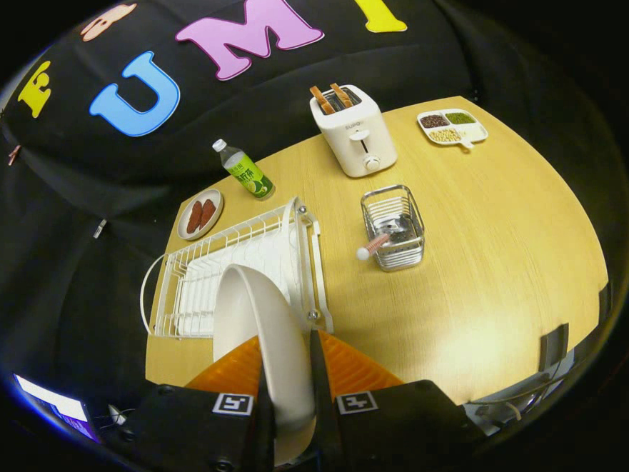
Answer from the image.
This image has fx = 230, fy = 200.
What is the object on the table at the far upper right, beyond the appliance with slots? A white divided dish with food
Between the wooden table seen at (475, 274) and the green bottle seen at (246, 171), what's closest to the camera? the wooden table
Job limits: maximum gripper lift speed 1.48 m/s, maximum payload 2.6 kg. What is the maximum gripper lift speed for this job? 1.48 m/s
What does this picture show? A gripper with orange fingers holds a white dish above a wooden table set with kitchen items, against a black cloth backdrop.
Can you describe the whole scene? A light wooden table holds several kitchen items, including a toaster with bread in it, a drink bottle, a wire rack, a metal basket and plates of food. A gripper with orange fingers is holding a white dish in the foreground. Behind the table hangs black cloth decorated with large colorful letters.
